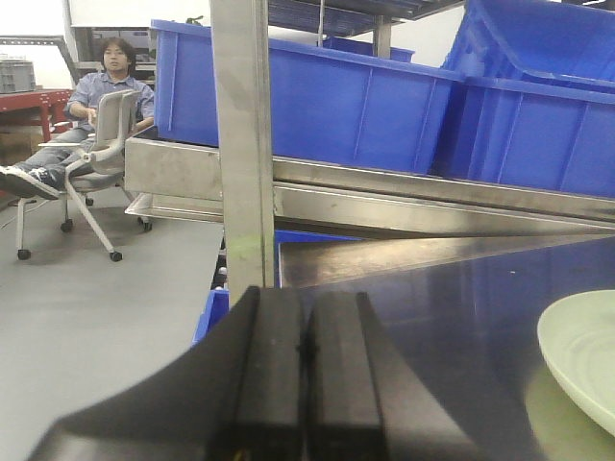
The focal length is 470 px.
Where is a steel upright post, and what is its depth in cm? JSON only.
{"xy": [240, 144], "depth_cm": 56.5}
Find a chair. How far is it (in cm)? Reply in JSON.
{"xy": [115, 117], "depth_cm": 234.9}
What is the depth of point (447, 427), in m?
0.07
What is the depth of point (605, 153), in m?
0.69
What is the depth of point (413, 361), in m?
0.35
